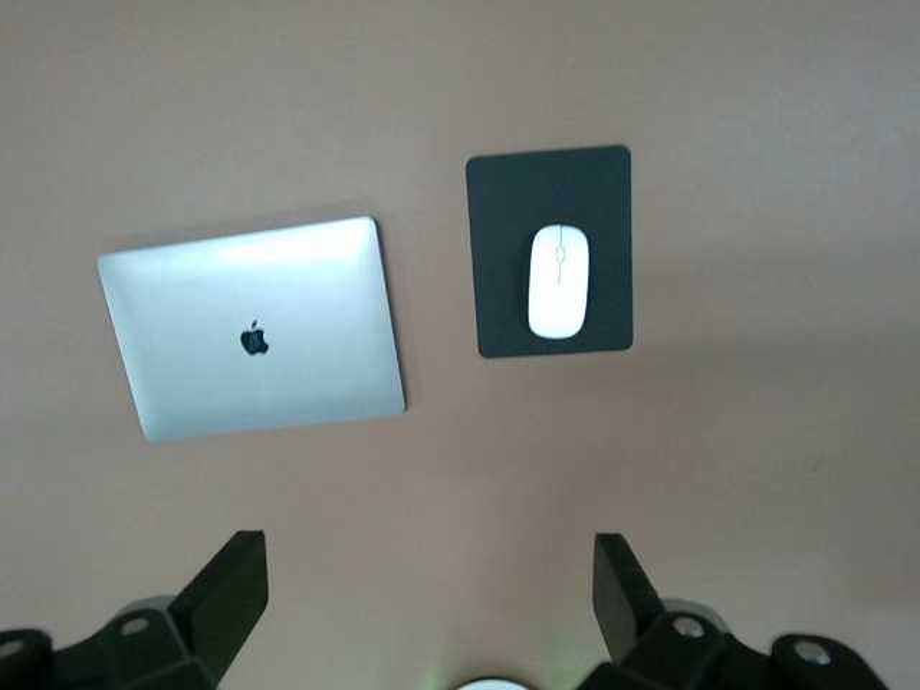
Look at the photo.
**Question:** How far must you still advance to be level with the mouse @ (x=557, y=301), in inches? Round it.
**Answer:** 16 in

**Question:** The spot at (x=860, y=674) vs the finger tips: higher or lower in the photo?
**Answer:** lower

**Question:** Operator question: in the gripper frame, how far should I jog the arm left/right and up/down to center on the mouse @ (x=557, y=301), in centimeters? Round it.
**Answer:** right: 10 cm; up: 8 cm

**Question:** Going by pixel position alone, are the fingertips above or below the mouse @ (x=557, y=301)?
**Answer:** below

